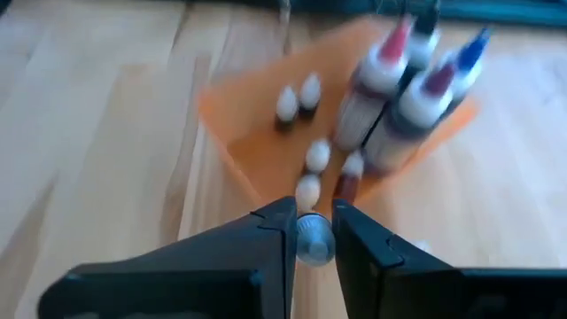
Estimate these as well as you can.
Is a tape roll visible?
No.
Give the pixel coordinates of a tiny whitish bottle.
(312, 242)
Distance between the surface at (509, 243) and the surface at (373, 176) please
12.2 cm.
